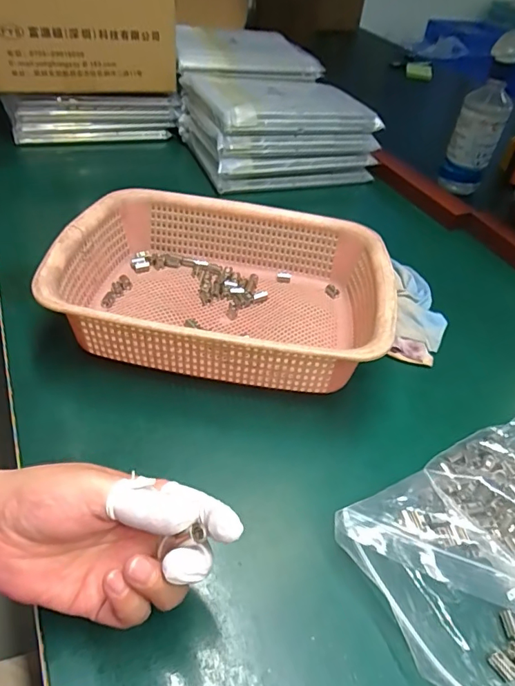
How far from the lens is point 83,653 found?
0.855 ft

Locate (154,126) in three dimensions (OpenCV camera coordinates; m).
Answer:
(-0.170, -0.359, 0.787)

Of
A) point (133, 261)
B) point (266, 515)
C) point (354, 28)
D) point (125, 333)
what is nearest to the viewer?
point (266, 515)

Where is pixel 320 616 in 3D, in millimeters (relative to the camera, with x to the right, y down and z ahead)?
(38, 166, 288)

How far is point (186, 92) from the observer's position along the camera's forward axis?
743mm

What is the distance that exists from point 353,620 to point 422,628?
0.042 m

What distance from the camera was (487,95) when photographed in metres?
0.698

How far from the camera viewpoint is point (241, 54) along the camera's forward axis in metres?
0.771

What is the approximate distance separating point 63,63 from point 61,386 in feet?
1.650

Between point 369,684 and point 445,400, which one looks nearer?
point 369,684

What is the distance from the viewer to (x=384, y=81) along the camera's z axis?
185.9cm

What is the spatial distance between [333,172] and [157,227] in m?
0.340

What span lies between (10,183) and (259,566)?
2.230 ft

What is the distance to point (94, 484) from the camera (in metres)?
0.232

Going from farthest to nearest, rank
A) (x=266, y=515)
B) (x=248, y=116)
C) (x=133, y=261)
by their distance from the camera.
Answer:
(x=248, y=116) → (x=133, y=261) → (x=266, y=515)

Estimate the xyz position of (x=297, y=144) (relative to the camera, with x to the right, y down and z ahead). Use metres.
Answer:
(0.058, -0.287, 0.687)

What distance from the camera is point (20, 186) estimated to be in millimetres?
729

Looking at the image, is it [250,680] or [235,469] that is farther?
[235,469]

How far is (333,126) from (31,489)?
644 millimetres

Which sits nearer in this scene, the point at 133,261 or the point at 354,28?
the point at 133,261

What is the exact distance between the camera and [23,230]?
28.96 inches

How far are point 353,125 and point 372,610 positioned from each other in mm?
638

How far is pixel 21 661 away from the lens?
445mm
